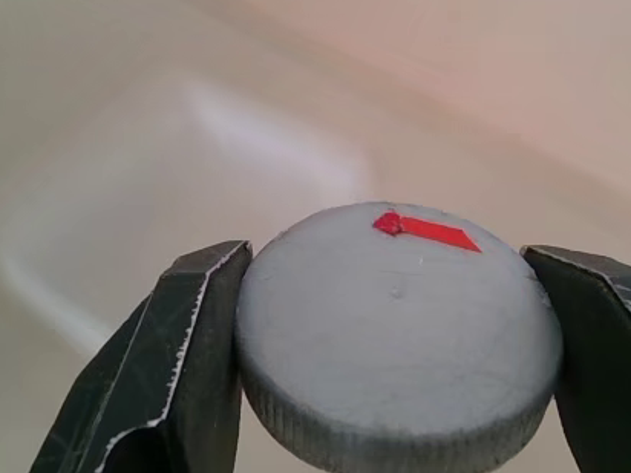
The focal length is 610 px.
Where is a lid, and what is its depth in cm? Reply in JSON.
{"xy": [397, 345], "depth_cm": 8.0}
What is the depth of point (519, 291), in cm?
9.0
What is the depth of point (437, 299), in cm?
8.7
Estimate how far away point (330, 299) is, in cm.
8.7
